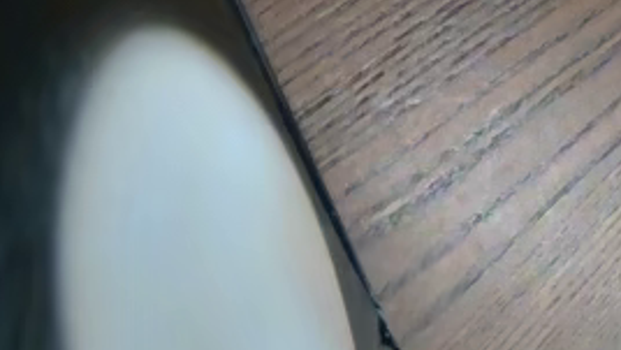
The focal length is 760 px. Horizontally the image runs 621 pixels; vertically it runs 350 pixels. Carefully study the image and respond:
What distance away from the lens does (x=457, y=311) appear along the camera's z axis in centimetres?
14.8

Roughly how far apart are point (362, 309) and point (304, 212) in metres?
0.022

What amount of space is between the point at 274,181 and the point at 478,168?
46 millimetres

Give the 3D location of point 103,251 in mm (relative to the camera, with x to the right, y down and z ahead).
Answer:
(-28, 11, 110)

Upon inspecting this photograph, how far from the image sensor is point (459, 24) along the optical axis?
0.462 feet

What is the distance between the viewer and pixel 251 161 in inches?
4.69

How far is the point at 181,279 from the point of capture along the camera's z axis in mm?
116

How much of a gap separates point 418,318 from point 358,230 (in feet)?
0.077

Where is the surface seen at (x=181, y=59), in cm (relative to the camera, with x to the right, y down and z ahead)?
(-1.7, -1.6, 11.3)

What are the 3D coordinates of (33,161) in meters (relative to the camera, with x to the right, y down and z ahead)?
(-0.035, -0.002, 0.105)

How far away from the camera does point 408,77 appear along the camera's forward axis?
0.136 m

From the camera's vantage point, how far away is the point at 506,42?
5.81 inches

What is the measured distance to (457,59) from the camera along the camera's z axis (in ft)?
0.464

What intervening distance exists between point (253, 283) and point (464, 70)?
0.188 ft

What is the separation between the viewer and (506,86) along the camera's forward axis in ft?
0.488

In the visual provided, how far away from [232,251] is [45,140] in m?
0.030

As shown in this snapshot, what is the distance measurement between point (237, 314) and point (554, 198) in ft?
0.253

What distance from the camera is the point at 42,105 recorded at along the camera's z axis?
10.5cm
